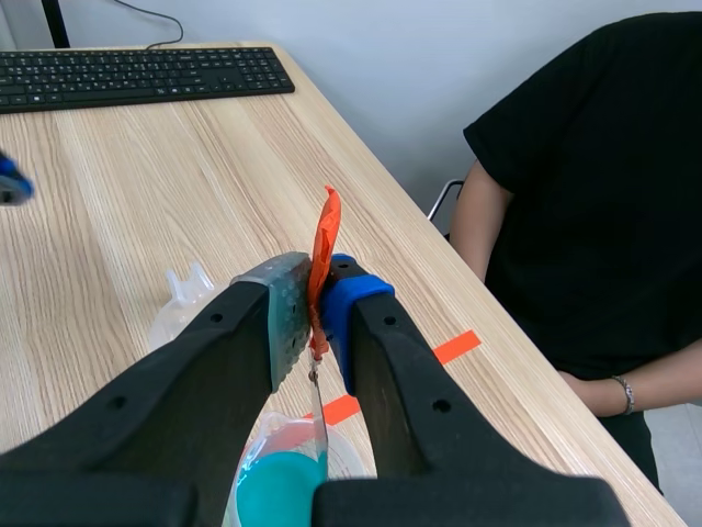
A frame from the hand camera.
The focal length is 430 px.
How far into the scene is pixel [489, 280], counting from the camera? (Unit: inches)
28.3 in
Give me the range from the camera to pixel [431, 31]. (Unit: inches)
29.6 in
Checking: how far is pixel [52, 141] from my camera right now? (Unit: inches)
20.8 in
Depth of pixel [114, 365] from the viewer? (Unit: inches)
15.2 in
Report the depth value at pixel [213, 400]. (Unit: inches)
3.2 in
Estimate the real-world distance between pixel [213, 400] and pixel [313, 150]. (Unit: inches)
23.6 in
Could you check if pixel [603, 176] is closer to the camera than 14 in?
no
